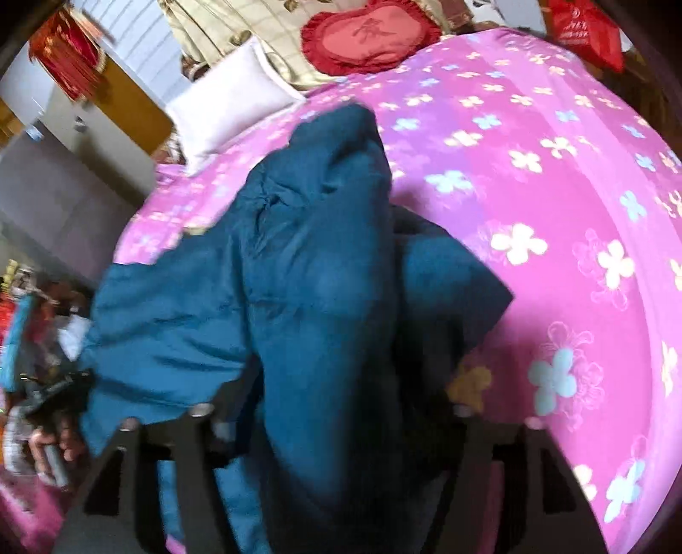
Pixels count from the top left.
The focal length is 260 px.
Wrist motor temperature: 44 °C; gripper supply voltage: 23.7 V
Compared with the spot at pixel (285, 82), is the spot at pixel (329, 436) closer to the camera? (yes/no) Yes
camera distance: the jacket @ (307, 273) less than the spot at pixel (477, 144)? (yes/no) Yes
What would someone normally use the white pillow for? It is normally used to rest your head on while sleeping or lying down.
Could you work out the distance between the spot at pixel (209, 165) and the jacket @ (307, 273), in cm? Approximately 72.3cm
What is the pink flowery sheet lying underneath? A dark blue-teal padded garment
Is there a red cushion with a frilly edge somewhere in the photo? Yes, there is a red cushion with a ruffled edge near the top.
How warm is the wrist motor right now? The wrist motor is at 44 °C.
